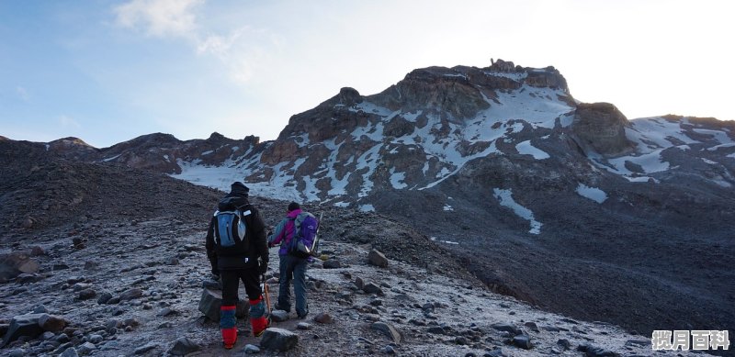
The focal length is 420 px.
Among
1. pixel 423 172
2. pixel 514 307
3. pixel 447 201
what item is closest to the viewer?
pixel 514 307

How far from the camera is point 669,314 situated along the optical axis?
21.5 meters

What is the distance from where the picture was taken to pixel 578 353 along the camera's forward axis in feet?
23.7

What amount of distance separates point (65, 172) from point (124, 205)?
511 cm

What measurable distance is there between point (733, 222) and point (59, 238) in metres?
47.0

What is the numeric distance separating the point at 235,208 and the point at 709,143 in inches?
3091

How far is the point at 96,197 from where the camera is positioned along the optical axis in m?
21.2

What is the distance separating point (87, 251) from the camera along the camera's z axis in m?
13.0

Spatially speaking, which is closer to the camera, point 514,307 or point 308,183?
point 514,307

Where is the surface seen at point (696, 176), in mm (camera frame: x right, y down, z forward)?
(37993, -212, 48219)

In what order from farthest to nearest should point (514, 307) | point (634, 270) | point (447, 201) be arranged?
point (447, 201), point (634, 270), point (514, 307)

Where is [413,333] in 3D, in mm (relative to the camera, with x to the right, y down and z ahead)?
(787, 2635, 7094)

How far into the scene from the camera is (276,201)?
25.9 metres

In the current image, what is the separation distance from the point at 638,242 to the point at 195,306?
120ft

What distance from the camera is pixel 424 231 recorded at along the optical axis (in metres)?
33.2

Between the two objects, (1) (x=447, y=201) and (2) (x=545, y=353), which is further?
(1) (x=447, y=201)

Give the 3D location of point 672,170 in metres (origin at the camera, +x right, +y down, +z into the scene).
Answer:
(37.93, -1.03, 51.91)

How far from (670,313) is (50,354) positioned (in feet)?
85.1

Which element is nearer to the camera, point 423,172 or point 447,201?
point 447,201

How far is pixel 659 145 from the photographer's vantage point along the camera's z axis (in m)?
64.5

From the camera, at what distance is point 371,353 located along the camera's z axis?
5930mm

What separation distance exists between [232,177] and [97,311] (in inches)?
2782

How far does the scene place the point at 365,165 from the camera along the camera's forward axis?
67.9 metres
